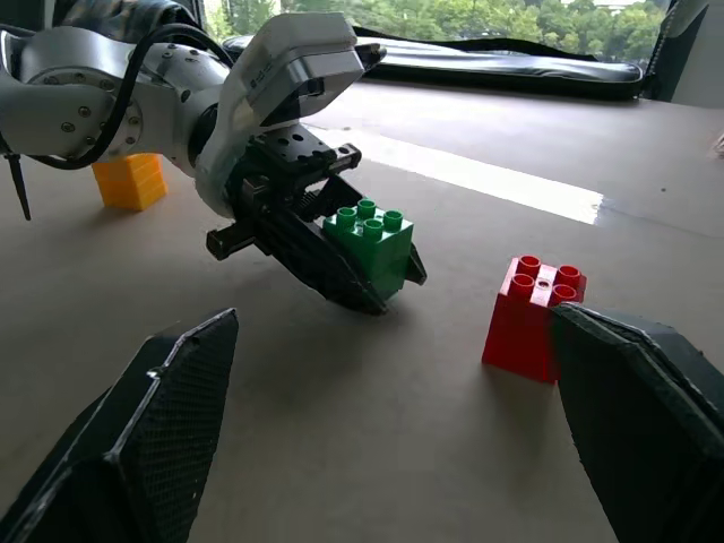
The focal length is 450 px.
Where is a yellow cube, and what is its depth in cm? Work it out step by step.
Pixel: (129, 180)
Edges: (100, 191), (162, 177)
Size in the image = sqrt((162 - 100)**2 + (191 - 177)**2) = 64 px
Physical size ~ 4.2 cm
Distance = focal length * physical size / size in the image = 450 * 4.2 / 64 = 29.5 cm
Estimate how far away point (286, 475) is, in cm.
14.9
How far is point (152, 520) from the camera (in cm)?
6.2
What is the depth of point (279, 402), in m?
0.174
